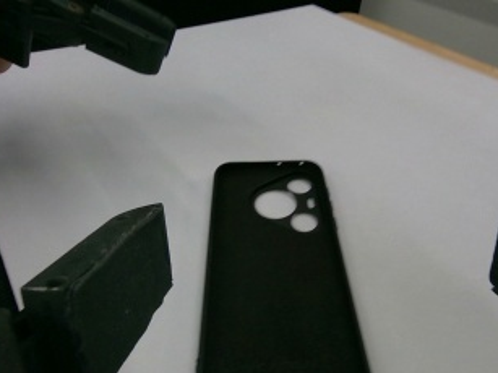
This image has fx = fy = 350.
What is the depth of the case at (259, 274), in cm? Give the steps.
Actual size ≈ 8.0 cm
Edges: (206, 274), (346, 274)
Size in pixels = 346 − 206 = 140 px
Distance from the camera = focal length × actual size ÷ size in pixels = 350 × 8.0 ÷ 140 = 20.0 cm
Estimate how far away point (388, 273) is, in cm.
20.8
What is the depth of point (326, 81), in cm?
39.2
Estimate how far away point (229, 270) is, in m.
0.20
